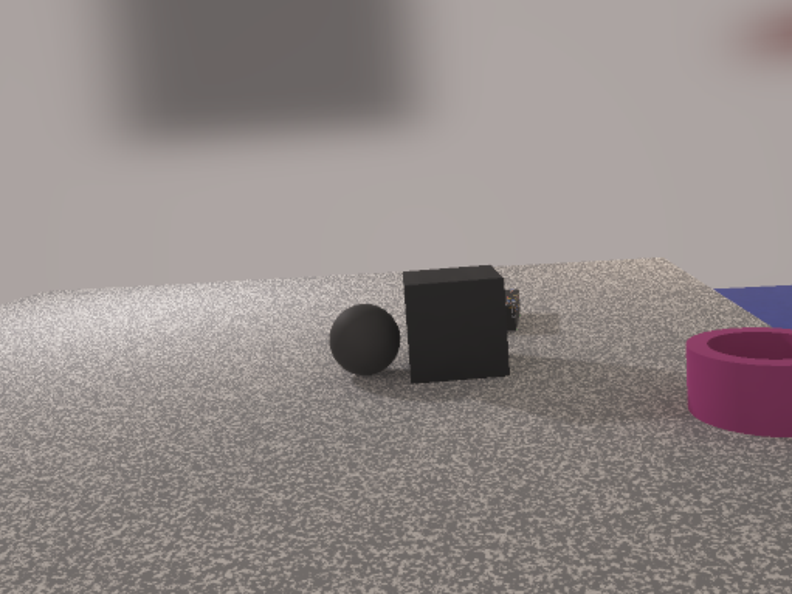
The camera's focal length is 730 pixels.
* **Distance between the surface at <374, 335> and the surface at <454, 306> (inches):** 3
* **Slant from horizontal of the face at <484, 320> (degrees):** 90
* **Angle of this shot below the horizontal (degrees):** 10
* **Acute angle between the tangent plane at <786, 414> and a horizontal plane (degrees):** 90
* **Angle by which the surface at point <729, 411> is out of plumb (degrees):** 0
